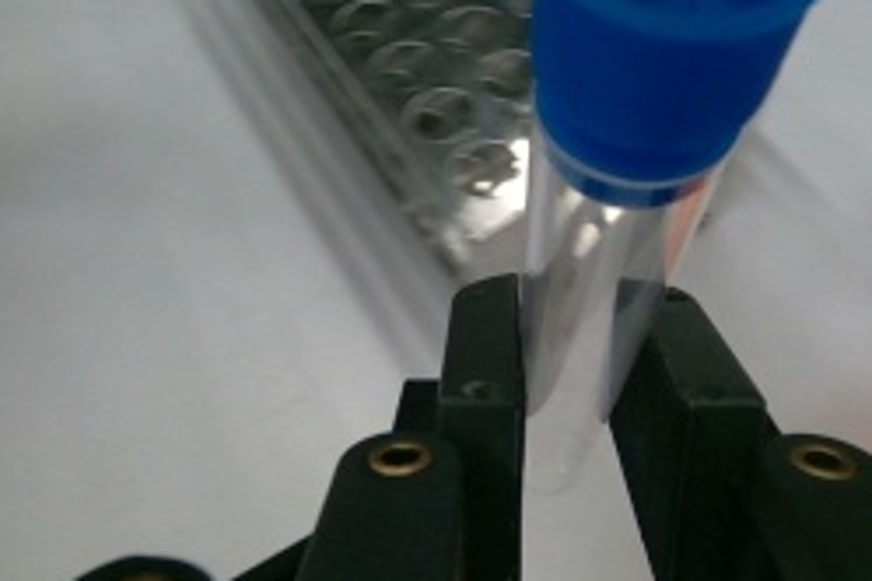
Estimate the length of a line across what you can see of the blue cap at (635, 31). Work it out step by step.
Physical size ≈ 1.5 cm
Edge pixels: (534, 31), (793, 31)
Size in the image = 793 - 534 = 259 px
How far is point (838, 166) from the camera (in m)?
0.283
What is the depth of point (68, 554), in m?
0.238
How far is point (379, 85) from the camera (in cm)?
22.2
